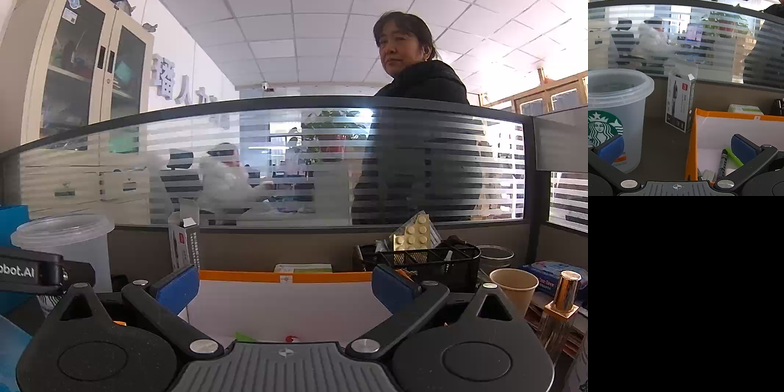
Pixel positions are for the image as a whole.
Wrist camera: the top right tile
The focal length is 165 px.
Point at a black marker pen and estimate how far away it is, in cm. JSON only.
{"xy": [722, 161], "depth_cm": 31.8}
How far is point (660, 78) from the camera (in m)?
0.46
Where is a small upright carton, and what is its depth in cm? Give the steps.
Pixel: (679, 104)
Edge pixels: (677, 128), (684, 61)
Apparent size = sqrt((684 - 677)**2 + (128 - 61)**2) = 67 px
True size ~ 18.2 cm
Distance from the camera = focal length * true size / apparent size = 165 * 18.2 / 67 = 44.8 cm
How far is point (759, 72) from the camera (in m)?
0.44
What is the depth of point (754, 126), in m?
0.34
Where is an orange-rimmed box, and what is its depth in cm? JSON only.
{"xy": [748, 116], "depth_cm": 33.4}
